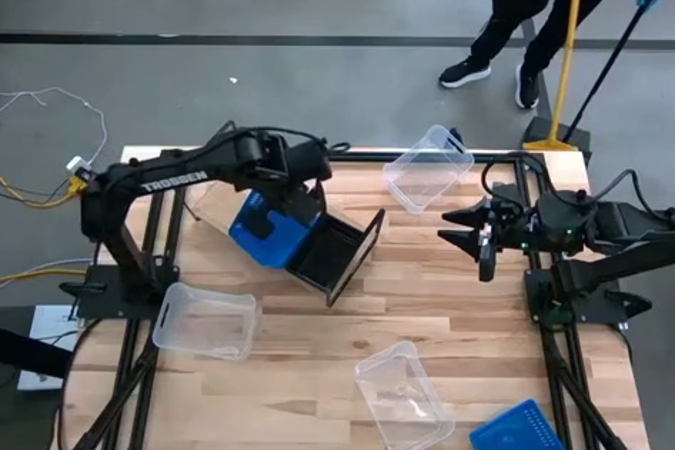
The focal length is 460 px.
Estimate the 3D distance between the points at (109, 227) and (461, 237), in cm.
54.2
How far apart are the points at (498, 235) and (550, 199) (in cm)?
10.7
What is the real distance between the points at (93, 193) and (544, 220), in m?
0.668
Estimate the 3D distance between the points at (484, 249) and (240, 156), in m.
0.380
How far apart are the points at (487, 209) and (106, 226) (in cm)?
59.5
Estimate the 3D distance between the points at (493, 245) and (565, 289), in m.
0.319
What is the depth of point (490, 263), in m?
0.665
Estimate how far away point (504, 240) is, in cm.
71.1
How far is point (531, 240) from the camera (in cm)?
69.5
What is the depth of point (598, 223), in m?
0.670
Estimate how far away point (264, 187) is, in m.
0.716
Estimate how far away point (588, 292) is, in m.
0.895
